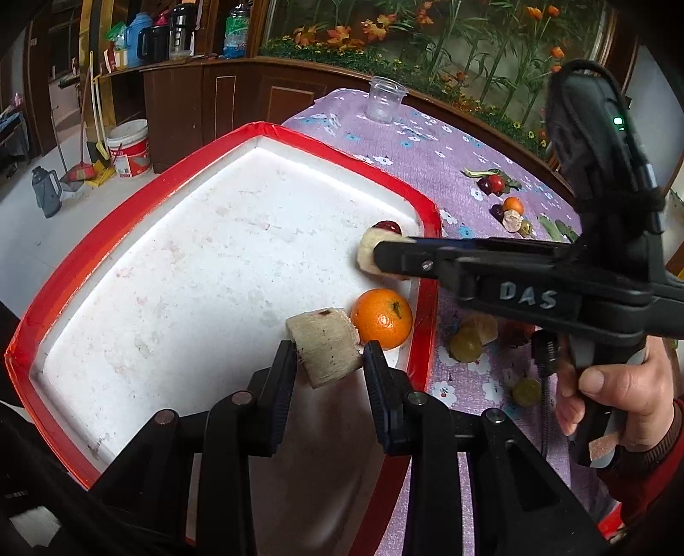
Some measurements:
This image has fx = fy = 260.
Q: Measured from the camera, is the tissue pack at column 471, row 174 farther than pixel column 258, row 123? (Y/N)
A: No tissue pack in view, so I can't say.
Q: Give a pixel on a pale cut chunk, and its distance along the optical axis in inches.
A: column 325, row 347, 4.3 inches
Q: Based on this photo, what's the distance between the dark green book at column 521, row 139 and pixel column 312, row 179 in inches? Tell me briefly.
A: I don't see the dark green book anywhere in the frame.
